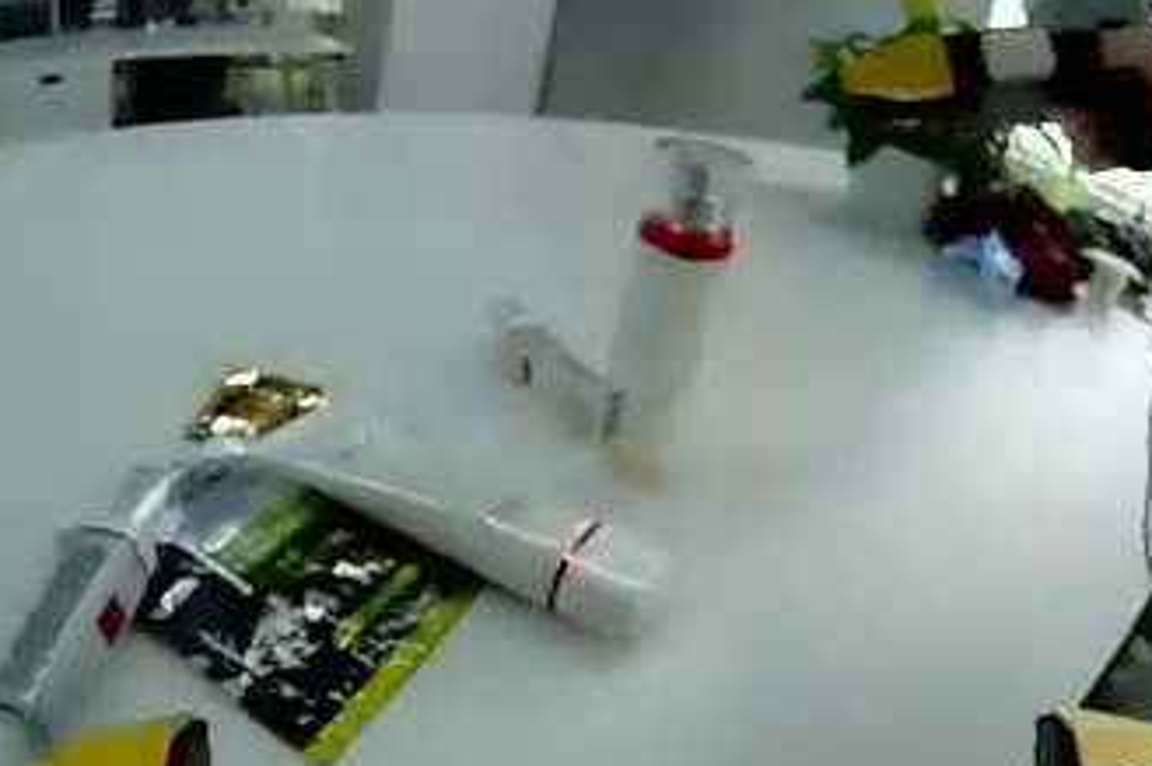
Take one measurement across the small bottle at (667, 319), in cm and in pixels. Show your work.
Actual span ~ 16.0 cm
Endpoints: (634, 466), (707, 145)
Span in pixels = sqrt((707 - 634)**2 + (466 - 145)**2) = 329 px
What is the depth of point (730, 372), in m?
0.503
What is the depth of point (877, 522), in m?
0.383
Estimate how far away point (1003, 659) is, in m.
0.302
